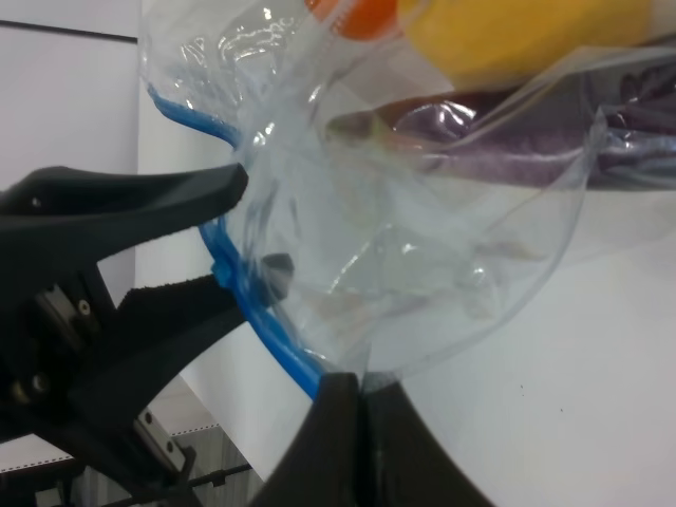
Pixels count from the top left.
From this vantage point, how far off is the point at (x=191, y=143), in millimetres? It's about 584 millimetres away.
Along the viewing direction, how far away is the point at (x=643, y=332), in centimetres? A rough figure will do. I'd estimate 23 centimetres.
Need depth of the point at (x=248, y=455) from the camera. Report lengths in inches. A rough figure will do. I'd say 19 inches.
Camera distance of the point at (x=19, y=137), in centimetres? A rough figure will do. 72 centimetres, roughly.
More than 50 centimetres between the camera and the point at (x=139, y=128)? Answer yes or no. Yes.
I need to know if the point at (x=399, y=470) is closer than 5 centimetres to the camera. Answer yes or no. No.
